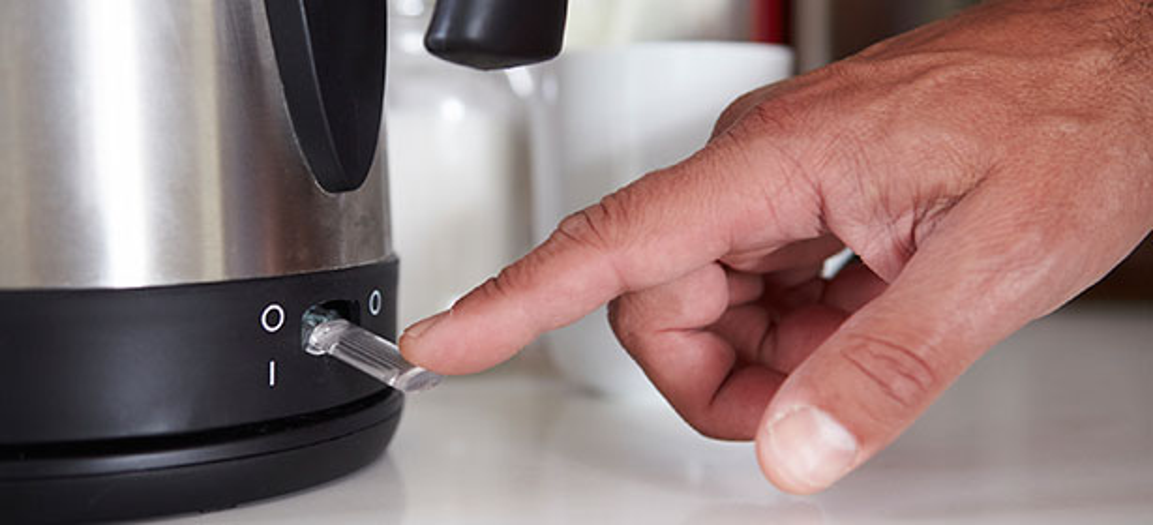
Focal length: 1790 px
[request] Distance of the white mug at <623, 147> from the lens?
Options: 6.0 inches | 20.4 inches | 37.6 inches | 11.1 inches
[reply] 20.4 inches
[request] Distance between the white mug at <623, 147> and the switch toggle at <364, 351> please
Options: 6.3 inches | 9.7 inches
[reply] 6.3 inches
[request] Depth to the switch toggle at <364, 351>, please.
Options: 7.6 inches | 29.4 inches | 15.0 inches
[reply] 15.0 inches
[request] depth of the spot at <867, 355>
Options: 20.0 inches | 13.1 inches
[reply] 13.1 inches
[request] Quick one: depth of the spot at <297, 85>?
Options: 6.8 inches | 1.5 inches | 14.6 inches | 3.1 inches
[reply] 14.6 inches
